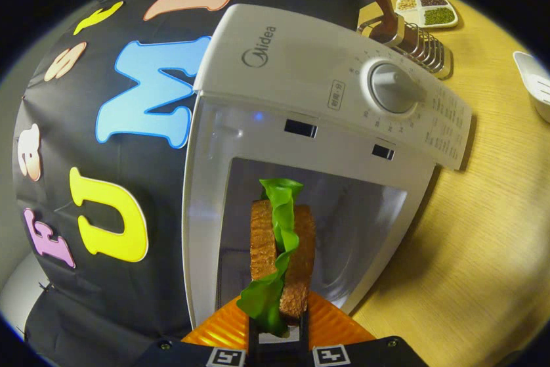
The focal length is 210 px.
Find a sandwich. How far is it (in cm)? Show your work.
Pixel: (282, 225)
Edges: (250, 252), (313, 262)
Apparent size = √((313 - 250)² + (262 - 252)²) = 64 px
Actual size ≈ 3.8 cm
Depth = focal length · actual size / apparent size = 210 · 3.8 / 64 = 12.5 cm
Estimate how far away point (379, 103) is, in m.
0.098
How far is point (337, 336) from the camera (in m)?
0.075
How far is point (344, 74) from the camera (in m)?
0.091
